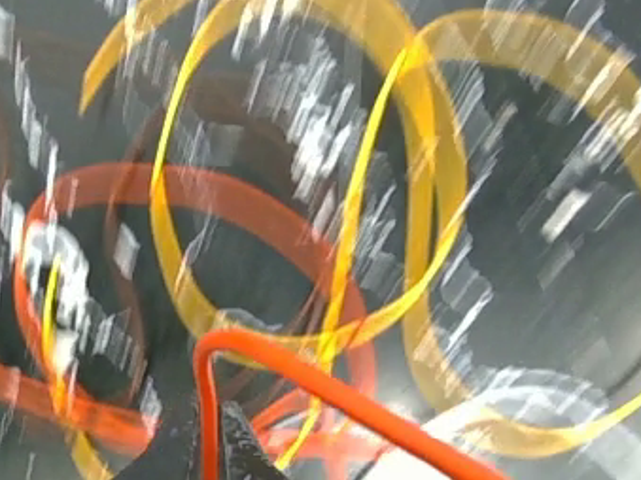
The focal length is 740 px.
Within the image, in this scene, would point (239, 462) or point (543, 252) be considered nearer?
point (239, 462)

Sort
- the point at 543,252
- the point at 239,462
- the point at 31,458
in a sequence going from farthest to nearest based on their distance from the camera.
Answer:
the point at 543,252 → the point at 31,458 → the point at 239,462

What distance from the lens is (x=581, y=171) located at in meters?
0.259

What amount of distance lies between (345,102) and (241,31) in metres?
0.045

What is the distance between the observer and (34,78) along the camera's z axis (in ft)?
0.852

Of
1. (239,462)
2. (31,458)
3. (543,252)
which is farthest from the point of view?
(543,252)

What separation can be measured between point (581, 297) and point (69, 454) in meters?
0.174

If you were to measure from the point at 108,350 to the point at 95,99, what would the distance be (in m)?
0.089

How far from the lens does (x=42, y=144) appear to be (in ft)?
0.833

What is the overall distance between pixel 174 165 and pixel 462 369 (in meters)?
0.118

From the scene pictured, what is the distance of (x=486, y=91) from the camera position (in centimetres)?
26.5

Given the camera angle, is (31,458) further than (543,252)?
No

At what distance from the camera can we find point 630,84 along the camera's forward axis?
26.8 centimetres

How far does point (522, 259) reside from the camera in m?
0.251

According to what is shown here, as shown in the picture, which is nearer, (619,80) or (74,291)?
(74,291)

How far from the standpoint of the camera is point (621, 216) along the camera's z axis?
0.840ft

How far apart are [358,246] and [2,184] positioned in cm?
12.5

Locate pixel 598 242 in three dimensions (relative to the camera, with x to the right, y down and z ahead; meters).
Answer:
(0.090, 0.002, 0.254)

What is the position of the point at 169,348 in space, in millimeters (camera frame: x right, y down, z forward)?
(-50, 36, 238)

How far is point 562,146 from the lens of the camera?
26.1cm

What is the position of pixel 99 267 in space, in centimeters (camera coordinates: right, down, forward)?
(-7.5, 0.9, 24.4)

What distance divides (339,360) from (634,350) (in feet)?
0.307

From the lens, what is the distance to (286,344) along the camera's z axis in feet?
0.791
